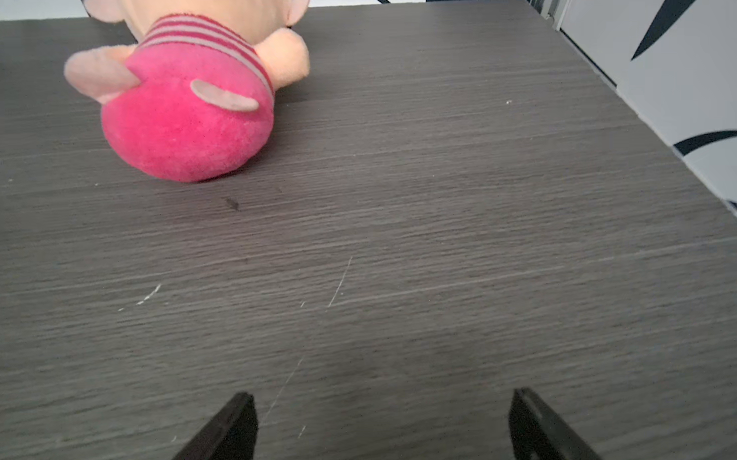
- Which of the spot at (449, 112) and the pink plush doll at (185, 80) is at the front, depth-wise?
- the pink plush doll at (185, 80)
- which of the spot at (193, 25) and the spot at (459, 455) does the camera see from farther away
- the spot at (193, 25)
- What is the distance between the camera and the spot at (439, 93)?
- 27.3 centimeters
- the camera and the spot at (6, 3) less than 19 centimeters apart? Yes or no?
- no
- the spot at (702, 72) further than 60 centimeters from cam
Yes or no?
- no
